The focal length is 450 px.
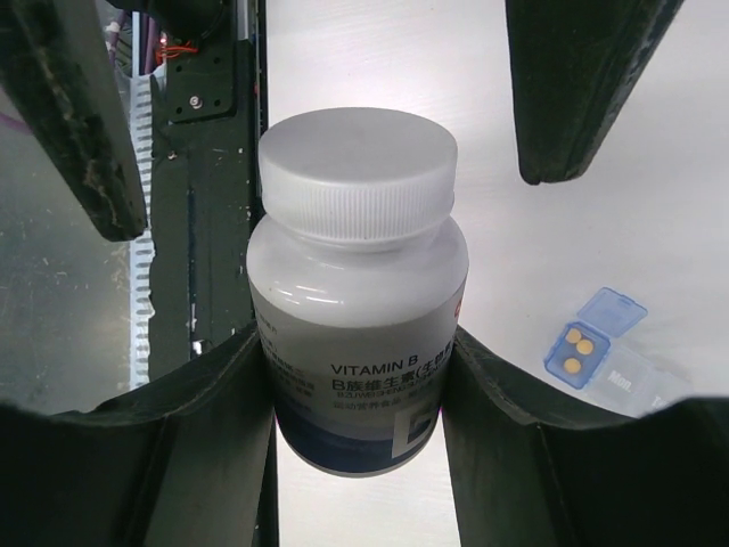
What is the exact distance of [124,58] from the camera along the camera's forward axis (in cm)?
43.7

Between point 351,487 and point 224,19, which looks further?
point 224,19

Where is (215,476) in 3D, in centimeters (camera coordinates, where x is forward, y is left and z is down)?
(8.9, 3.0, 4.1)

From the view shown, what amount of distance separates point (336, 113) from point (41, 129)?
57 mm

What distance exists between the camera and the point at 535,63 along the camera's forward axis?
0.092 metres

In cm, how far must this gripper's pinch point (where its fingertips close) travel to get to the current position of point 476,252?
20.2

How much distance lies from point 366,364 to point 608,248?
0.273 metres

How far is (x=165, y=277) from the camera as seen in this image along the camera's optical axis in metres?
0.402

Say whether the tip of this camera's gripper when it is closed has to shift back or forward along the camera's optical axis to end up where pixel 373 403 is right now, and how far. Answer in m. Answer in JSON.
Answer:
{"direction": "back", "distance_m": 0.050}

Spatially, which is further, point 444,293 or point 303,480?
point 303,480

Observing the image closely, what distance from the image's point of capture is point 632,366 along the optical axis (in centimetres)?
27.8

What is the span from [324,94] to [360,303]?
0.332 m

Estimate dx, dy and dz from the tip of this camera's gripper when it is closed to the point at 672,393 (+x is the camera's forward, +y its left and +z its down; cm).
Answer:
(12.2, -19.1, 5.6)

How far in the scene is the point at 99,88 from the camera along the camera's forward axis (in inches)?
2.63

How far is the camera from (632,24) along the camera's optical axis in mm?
73

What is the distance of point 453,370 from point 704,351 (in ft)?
0.861

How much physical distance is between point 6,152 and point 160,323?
276 millimetres

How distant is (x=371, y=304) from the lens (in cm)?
8.4

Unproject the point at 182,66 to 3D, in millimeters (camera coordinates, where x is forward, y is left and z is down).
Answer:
(407, 169, -190)

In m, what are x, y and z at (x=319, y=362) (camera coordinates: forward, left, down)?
(0.092, 0.010, 0.019)

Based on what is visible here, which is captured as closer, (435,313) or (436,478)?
(435,313)

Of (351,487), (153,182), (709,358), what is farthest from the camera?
(153,182)

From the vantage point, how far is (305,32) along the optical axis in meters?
0.384

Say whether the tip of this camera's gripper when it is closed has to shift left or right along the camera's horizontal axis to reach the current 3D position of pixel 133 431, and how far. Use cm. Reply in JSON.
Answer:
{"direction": "left", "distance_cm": 2.8}

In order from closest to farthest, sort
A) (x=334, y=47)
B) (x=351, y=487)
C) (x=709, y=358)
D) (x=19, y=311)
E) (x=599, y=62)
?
(x=599, y=62) → (x=709, y=358) → (x=351, y=487) → (x=334, y=47) → (x=19, y=311)

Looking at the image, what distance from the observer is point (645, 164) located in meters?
0.302

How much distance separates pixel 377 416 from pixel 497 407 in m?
0.034
